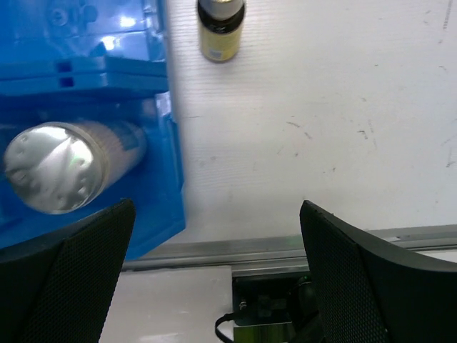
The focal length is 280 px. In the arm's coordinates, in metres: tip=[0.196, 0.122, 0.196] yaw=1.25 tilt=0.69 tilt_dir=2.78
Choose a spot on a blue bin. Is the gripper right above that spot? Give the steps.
Blue bin: pixel (81, 58)
Going straight down, the gripper lands at: (217, 158)
Gap right in the image ≈ -0.099 m
Gap up in the image ≈ 0.088 m
Image right, in the arm's axes = (cos(yaw), sin(yaw)) = (cos(1.25), sin(1.25)) = (0.315, 0.949)
Image up, in the arm's axes = (-sin(yaw), cos(yaw)) = (-0.949, 0.315)
Move = gap right * image right + gap up * image up = -0.099 * (0.315, 0.949) + 0.088 * (-0.949, 0.315) = (-0.115, -0.066) m
New position = tip + move = (0.196, 0.122) + (-0.115, -0.066) = (0.081, 0.056) m
Length of the move = sqrt((-0.115)^2 + (-0.066)^2) = 0.133 m
Lined up (within 0.02 m)? 0.133 >= 0.02, so no
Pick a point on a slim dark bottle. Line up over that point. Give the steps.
Slim dark bottle: pixel (221, 17)
Going straight down, the gripper lands at: (217, 158)
Gap right in the image ≈ 0.002 m
Gap up in the image ≈ 0.114 m
Image right, in the arm's axes = (cos(yaw), sin(yaw)) = (cos(1.25), sin(1.25)) = (0.315, 0.949)
Image up, in the arm's axes = (-sin(yaw), cos(yaw)) = (-0.949, 0.315)
Move = gap right * image right + gap up * image up = 0.002 * (0.315, 0.949) + 0.114 * (-0.949, 0.315) = (-0.108, 0.038) m
New position = tip + move = (0.196, 0.122) + (-0.108, 0.038) = (0.088, 0.160) m
Length of the move = sqrt((-0.108)^2 + 0.038^2) = 0.114 m
Lined up already (within 0.02 m)? 0.114 >= 0.02, so no
